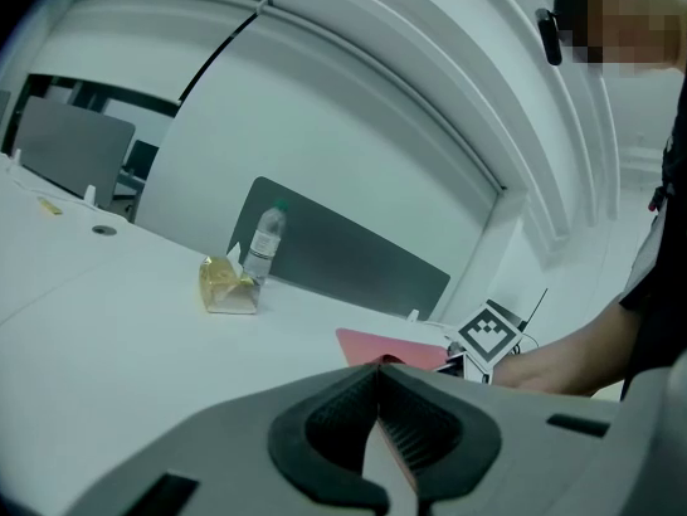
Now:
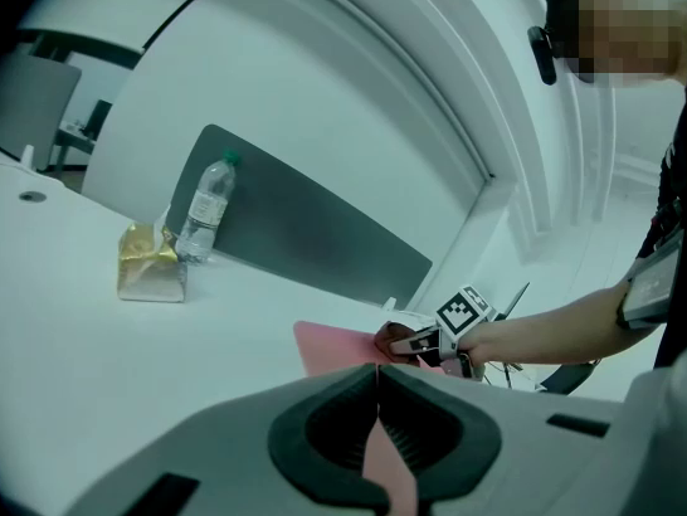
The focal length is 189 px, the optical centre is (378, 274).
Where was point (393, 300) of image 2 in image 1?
[416, 312]
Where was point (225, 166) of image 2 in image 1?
[278, 212]
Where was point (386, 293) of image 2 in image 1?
[410, 306]
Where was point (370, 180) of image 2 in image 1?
[390, 207]
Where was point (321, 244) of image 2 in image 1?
[353, 267]
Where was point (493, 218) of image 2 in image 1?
[508, 228]
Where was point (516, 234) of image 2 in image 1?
[534, 242]
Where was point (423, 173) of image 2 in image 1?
[437, 195]
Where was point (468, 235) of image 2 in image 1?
[485, 248]
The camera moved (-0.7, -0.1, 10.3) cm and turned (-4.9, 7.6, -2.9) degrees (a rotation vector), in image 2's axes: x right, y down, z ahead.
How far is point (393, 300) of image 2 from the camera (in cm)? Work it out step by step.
In image 1: (416, 312)
Lens distortion: small
Corrected for the turn = (416, 312) rotated by (4.9, -7.6, 2.9) degrees = (389, 296)
Shift in x = 389 - 393 = -4 px, too small to triangulate
Depth by eye: about 71.4 cm
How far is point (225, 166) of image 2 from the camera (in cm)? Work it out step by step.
In image 1: (278, 212)
Lens distortion: too large to triangulate
Depth by eye: about 25.0 cm
